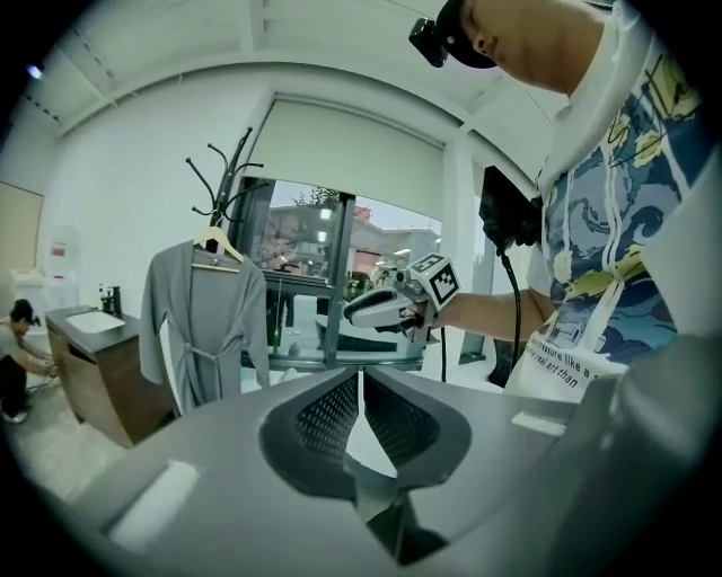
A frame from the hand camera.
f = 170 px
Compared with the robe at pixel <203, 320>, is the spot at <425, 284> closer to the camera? Yes.
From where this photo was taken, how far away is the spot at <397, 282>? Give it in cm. 32.3 centimetres.
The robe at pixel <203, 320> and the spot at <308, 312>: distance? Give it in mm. 681 millimetres.
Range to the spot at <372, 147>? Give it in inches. 42.3 inches.
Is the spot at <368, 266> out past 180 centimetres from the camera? No.
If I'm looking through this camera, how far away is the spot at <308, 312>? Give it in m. 1.139 metres.
